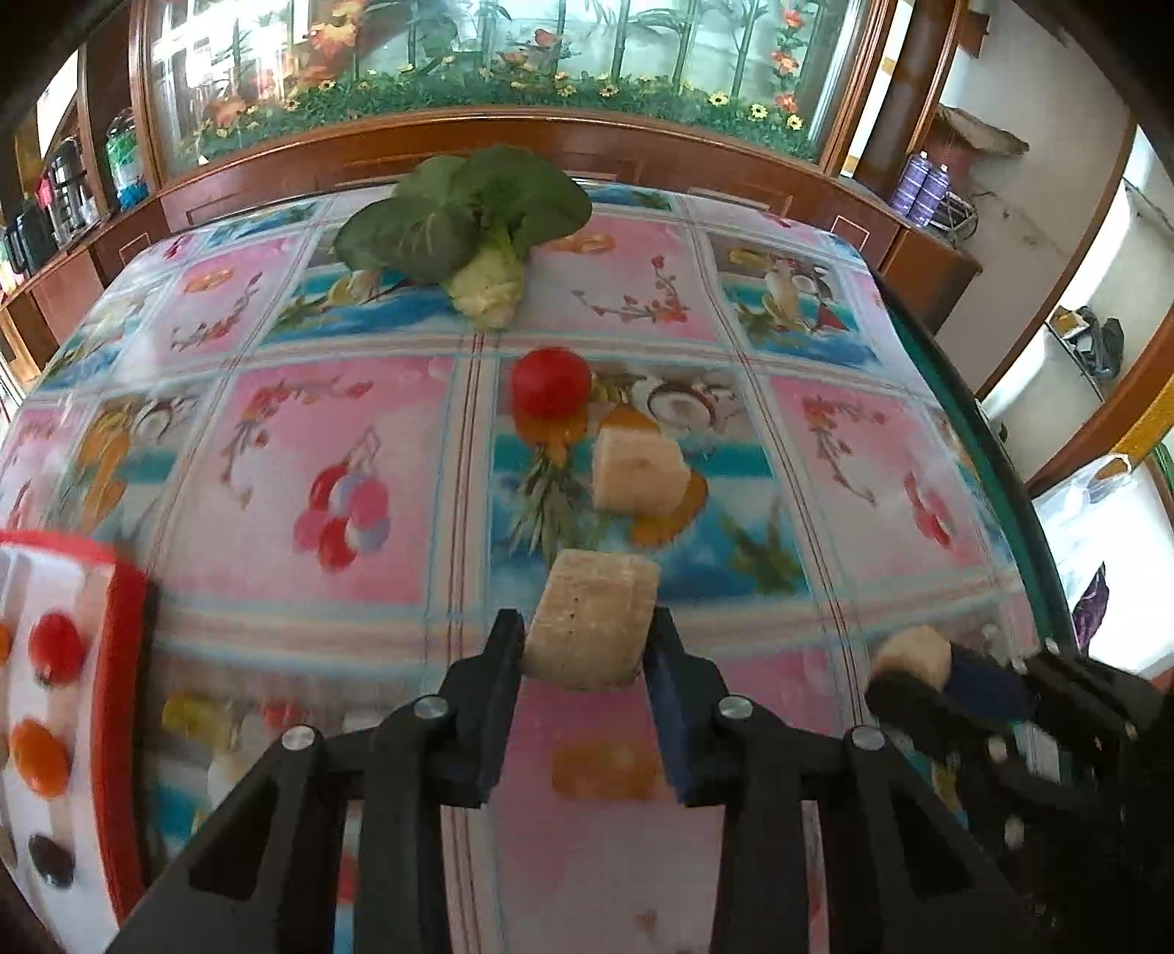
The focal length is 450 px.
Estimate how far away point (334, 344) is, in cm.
20.0
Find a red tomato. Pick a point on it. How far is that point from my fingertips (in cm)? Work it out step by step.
Where the fingertips would meet: at (580, 622), depth: about 13.1 cm
Red tomato: at (552, 379), depth: about 17.1 cm
Forward = object depth - fingertip depth = 17.1 - 13.1 = 4.0 cm
Right of the fingertips: about -1.1 cm
Down from the fingertips: about -8.4 cm
Distance = sqrt(forward^2 + right^2 + down^2) = sqrt(4.0^2 + (-1.1)^2 + (-8.4)^2) = 9.4 cm
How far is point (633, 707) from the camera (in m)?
0.131
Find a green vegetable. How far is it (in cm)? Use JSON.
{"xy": [462, 223], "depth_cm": 18.1}
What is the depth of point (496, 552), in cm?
15.3
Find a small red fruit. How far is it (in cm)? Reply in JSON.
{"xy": [320, 492], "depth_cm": 15.6}
